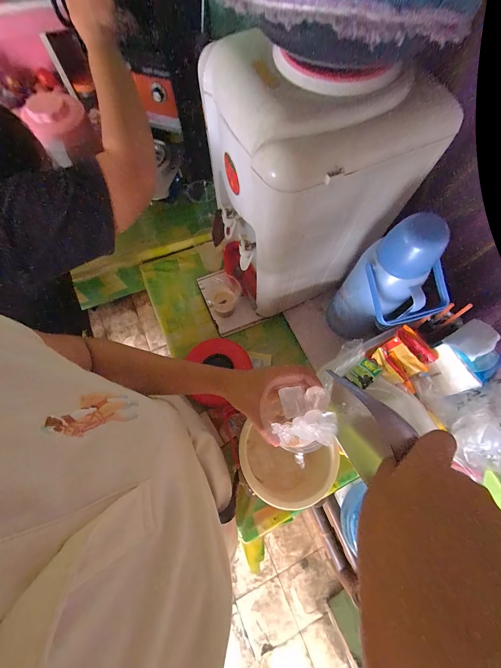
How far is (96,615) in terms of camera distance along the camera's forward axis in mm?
128

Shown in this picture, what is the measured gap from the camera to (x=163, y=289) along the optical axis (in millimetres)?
800

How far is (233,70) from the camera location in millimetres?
371

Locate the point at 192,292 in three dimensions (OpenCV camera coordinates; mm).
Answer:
(-181, -129, 793)

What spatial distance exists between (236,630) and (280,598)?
0.684ft

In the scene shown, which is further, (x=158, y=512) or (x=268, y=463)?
(x=268, y=463)

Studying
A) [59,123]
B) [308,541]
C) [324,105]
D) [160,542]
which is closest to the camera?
[160,542]

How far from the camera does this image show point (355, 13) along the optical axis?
22.1 centimetres

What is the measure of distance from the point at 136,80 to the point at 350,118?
59.9cm

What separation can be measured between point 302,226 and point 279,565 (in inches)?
54.51

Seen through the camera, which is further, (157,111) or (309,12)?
(157,111)

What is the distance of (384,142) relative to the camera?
1.124 ft

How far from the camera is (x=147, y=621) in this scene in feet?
0.48

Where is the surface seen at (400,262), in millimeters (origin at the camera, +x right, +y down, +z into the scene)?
(256, -122, 433)

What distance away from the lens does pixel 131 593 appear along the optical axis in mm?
147

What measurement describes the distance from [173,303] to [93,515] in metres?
0.68

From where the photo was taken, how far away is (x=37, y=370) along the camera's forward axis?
18.8cm

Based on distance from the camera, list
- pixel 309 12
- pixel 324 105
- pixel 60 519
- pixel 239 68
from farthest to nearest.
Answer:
pixel 239 68 → pixel 324 105 → pixel 309 12 → pixel 60 519

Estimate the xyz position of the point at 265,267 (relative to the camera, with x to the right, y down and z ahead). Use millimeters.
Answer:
(32, -139, 527)

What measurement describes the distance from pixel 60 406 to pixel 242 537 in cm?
55.3

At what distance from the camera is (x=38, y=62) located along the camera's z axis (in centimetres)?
82.6

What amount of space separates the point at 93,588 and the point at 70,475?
0.06 metres

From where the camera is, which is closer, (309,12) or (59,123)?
(309,12)
